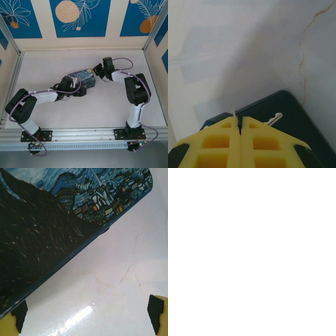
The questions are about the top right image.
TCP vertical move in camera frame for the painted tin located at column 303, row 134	down
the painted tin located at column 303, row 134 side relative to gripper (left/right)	right
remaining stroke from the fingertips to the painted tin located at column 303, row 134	2 cm
